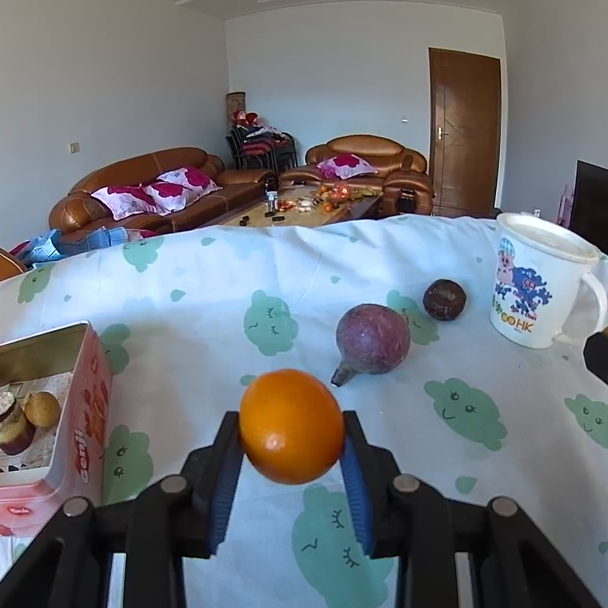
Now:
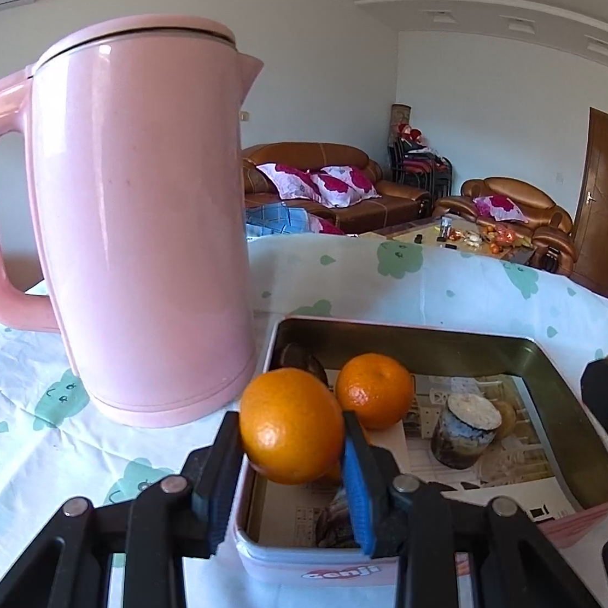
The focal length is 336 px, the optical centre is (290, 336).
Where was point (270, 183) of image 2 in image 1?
[105, 207]
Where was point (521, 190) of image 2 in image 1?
[366, 143]
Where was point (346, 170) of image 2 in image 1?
[182, 172]
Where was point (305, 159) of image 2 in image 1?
[137, 174]
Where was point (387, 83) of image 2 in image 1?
[219, 75]
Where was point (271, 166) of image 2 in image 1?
[104, 190]
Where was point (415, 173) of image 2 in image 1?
[256, 155]
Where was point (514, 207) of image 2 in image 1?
[360, 161]
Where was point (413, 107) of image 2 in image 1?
[246, 92]
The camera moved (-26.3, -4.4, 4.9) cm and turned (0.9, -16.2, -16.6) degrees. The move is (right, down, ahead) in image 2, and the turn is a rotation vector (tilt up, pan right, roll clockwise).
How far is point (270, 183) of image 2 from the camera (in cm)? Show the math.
In image 1: (105, 207)
Lens distortion: too large to triangulate
Depth by eye ≈ 222.1 cm
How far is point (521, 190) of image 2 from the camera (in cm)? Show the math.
In image 1: (366, 143)
Lens distortion: too large to triangulate
Depth by eye ≈ 278.0 cm
